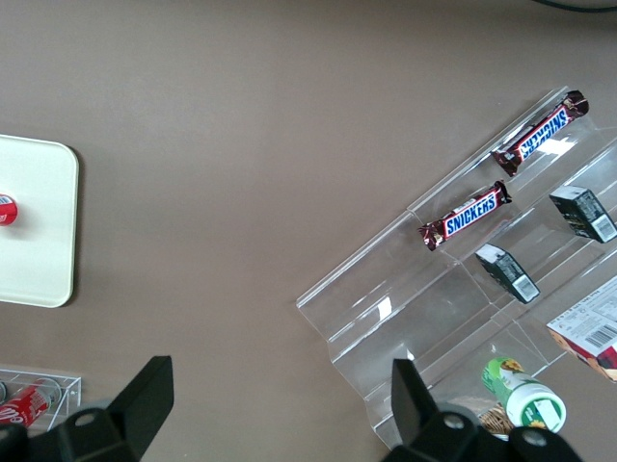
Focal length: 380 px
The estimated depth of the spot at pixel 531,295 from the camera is 45.7 cm.
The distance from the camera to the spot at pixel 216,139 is 58.5 cm.
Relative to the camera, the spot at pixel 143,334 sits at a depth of 62.8 cm.
